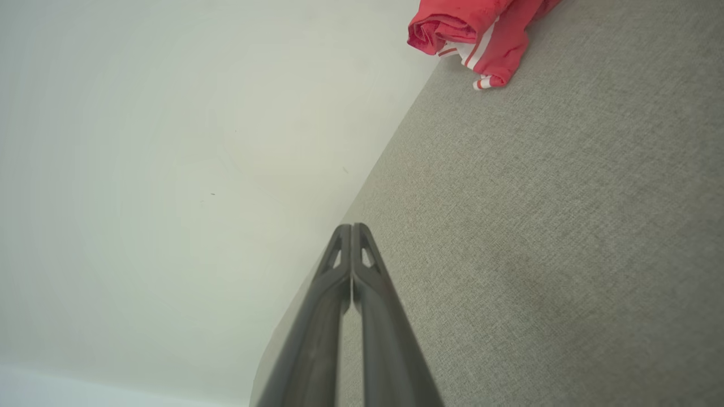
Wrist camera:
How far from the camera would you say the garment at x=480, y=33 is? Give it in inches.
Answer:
9.0
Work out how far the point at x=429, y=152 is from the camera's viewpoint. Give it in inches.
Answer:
12.9
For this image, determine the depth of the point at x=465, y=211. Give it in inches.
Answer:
8.9
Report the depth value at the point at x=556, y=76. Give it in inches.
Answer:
7.8
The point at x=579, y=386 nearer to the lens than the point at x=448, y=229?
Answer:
yes
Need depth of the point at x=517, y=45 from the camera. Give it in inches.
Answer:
9.1
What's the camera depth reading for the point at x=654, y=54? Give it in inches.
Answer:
5.7
